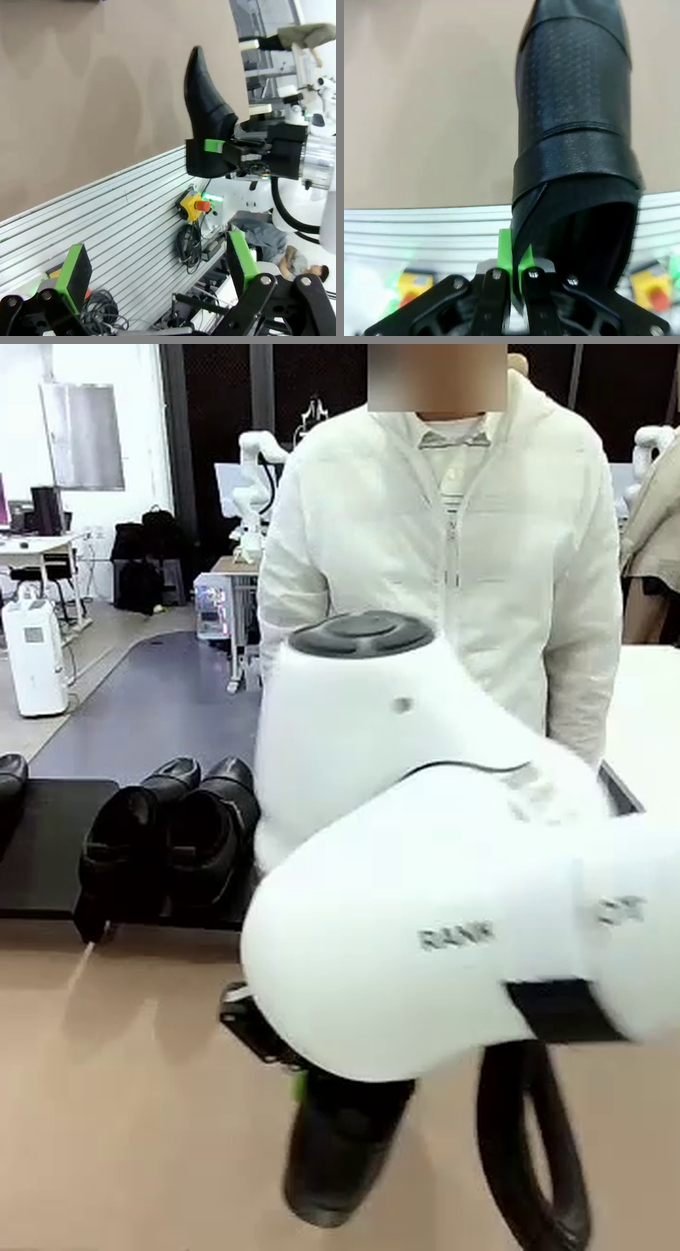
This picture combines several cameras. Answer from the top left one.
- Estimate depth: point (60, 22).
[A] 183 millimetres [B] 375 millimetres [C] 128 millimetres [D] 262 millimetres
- [B]
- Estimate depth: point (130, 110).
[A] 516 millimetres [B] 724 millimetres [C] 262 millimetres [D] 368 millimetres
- [A]
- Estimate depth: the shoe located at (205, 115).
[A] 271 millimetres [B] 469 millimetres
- [B]
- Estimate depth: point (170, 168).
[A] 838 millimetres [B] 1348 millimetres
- [A]
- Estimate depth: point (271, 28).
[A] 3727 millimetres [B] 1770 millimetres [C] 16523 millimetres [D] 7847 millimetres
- [A]
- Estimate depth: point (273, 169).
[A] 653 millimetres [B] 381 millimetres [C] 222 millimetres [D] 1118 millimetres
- [B]
